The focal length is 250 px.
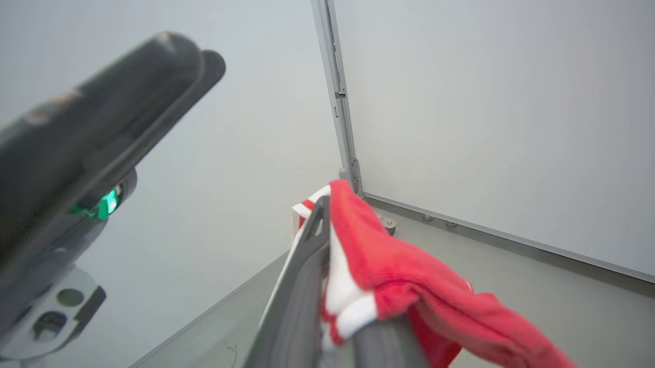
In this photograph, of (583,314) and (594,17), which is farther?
(583,314)

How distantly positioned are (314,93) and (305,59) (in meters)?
0.098

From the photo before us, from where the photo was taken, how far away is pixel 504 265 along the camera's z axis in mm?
717

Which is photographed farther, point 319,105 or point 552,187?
point 319,105

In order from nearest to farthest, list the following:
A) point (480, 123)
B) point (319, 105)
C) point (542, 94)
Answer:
point (542, 94)
point (480, 123)
point (319, 105)

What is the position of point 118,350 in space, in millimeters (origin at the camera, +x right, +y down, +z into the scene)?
(-476, 385, 547)

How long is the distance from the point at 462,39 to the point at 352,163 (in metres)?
0.549

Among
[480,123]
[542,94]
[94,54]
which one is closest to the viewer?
[94,54]

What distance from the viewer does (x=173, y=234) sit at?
0.577 metres

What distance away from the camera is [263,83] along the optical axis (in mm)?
643

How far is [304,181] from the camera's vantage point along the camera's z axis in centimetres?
81.0

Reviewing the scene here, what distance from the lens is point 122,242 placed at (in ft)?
1.677

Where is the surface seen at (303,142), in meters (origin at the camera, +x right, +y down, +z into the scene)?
(-0.074, -0.123, 0.772)

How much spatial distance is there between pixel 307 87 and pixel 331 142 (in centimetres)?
19.9

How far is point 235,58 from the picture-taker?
584 mm

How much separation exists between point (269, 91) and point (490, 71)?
1.779 feet

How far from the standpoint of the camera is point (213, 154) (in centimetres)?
59.9

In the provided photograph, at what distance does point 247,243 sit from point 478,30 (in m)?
0.791

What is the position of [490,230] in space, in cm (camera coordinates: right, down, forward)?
(48.9, 14.4, 74.4)

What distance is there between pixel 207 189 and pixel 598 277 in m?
1.023

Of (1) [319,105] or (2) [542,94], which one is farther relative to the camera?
(1) [319,105]

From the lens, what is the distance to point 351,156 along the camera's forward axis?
3.296 feet

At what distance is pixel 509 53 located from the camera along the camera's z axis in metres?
0.539
